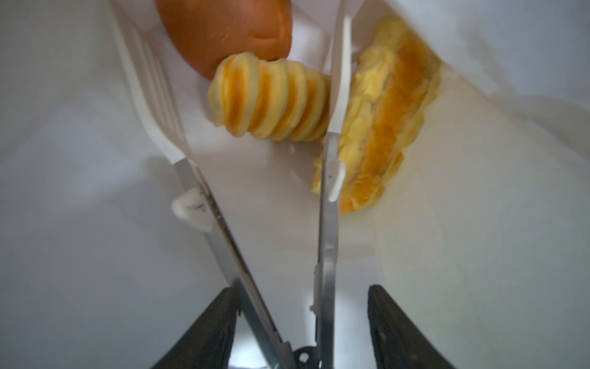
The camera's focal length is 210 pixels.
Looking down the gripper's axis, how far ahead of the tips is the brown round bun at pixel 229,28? Approx. 0.104m.
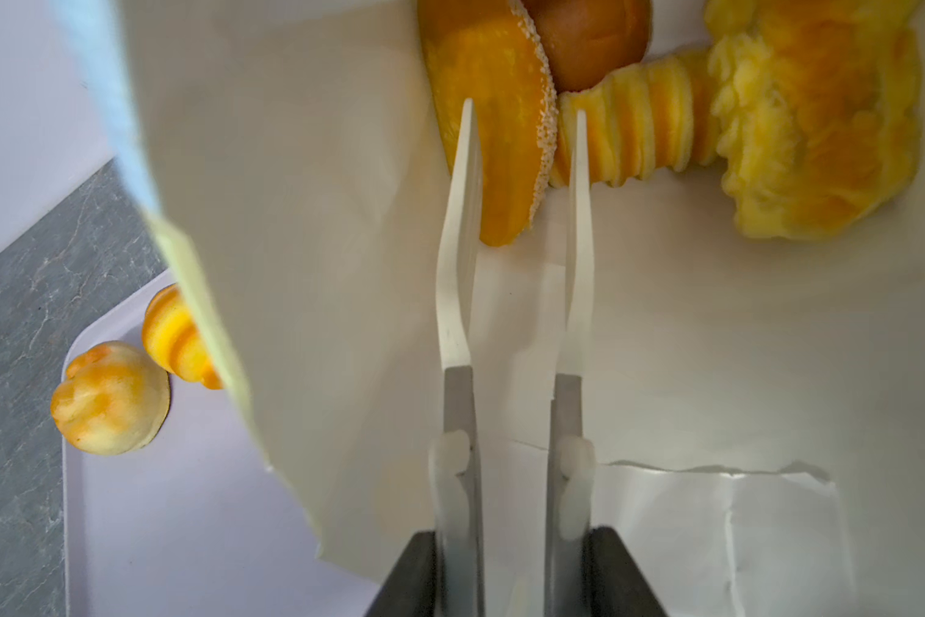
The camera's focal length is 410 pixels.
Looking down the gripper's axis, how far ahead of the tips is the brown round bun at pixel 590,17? Approx. 0.173m.
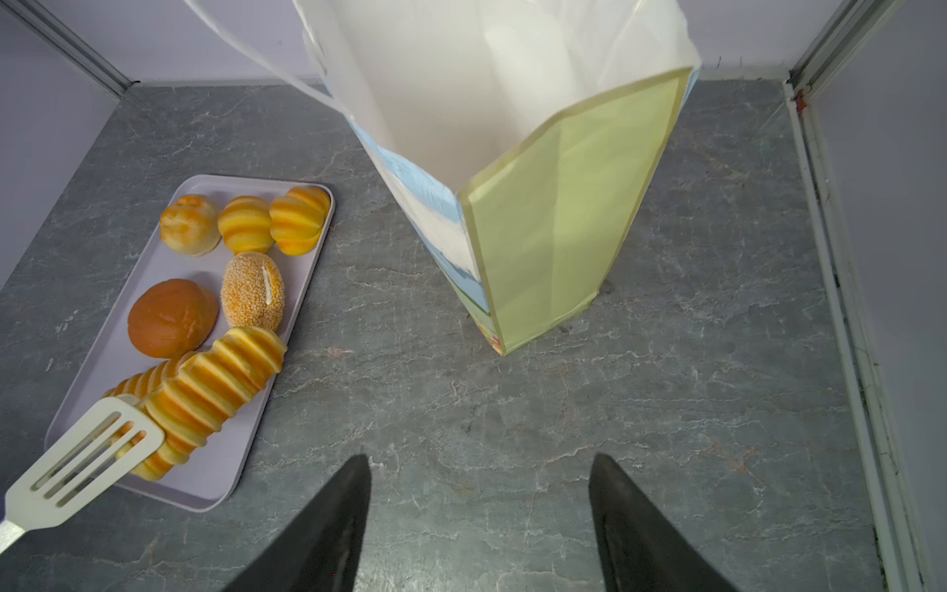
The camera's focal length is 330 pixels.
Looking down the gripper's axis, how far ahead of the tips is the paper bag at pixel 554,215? Approx. 0.107m.
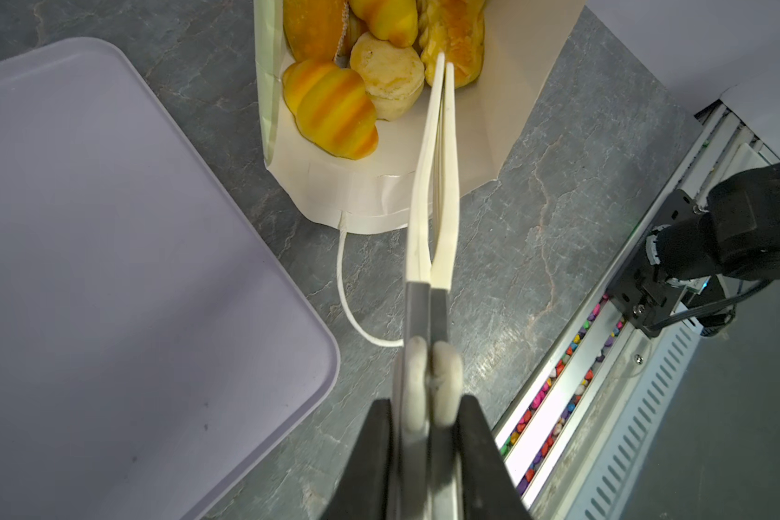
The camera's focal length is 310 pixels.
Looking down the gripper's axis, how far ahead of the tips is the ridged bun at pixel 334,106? Approx. 0.214m.
